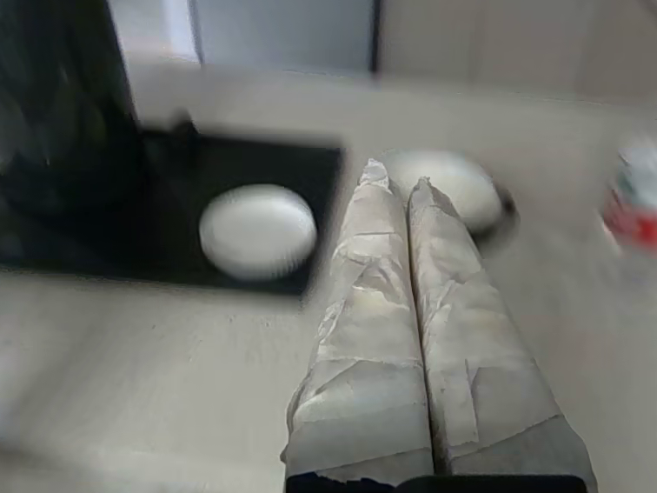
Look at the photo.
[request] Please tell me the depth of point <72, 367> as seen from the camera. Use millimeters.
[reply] 417 millimeters
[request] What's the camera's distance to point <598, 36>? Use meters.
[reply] 1.640 meters
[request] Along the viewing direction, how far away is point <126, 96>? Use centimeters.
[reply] 53.6 centimeters
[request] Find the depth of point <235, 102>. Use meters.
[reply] 0.705 meters
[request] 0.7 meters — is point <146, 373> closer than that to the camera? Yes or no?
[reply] Yes
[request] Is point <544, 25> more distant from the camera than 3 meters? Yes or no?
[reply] No
